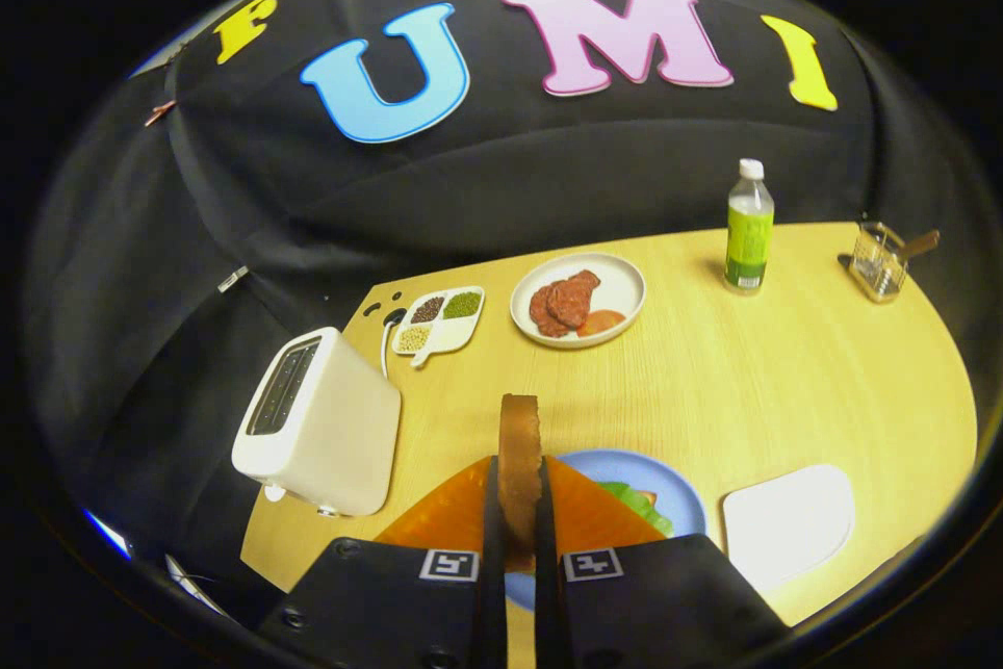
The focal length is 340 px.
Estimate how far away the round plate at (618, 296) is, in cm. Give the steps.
Actual size ≈ 20.0 cm
Opposite edges: (513, 319), (643, 282)
Size in the image = √((643 - 513)² + (319 - 282)²) = 135 px
Distance from the camera = focal length · actual size / size in the image = 340 · 20.0 / 135 = 50.4 cm
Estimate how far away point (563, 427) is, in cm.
34.3
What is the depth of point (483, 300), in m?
0.540
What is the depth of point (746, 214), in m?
0.327
